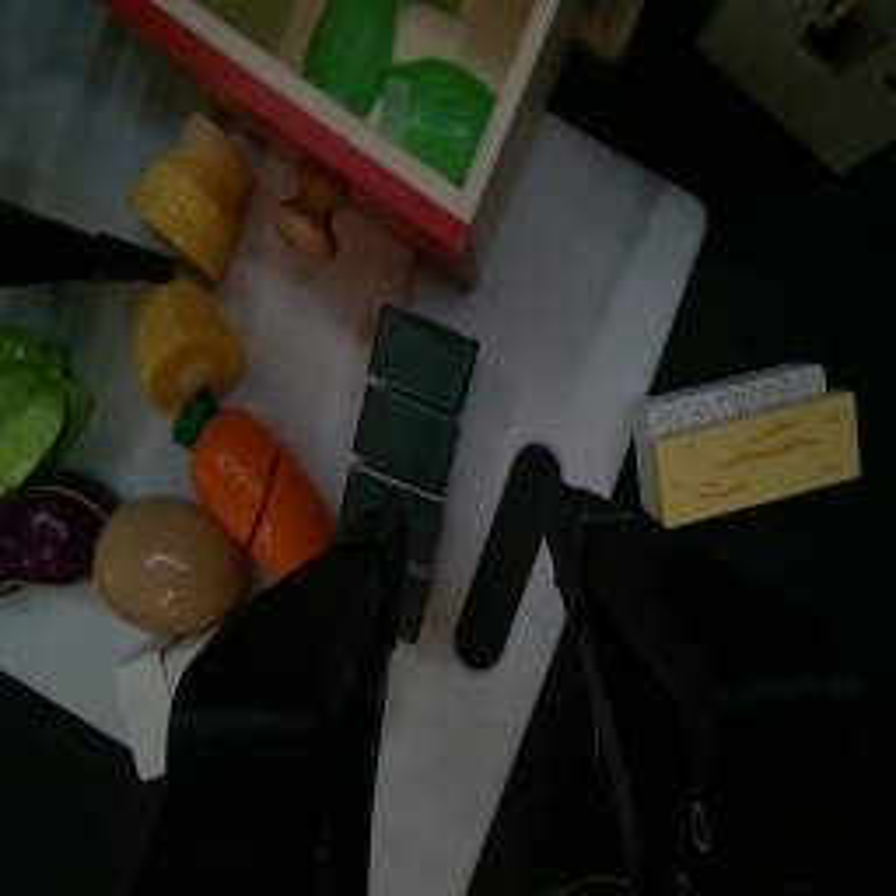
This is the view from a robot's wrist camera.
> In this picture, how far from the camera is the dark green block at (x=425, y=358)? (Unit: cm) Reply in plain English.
The dark green block at (x=425, y=358) lies at roughly 20.4 centimeters from the camera.
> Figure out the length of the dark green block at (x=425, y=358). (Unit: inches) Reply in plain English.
The estimated length of the dark green block at (x=425, y=358) is 1.4 inches.
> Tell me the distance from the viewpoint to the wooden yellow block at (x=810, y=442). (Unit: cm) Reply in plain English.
From where the picture was taken, the wooden yellow block at (x=810, y=442) is about 20.7 centimeters away.
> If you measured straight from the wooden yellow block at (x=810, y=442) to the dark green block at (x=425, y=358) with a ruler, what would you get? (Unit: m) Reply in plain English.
Taking depth into account, the wooden yellow block at (x=810, y=442) and the dark green block at (x=425, y=358) are 0.148 meters apart.
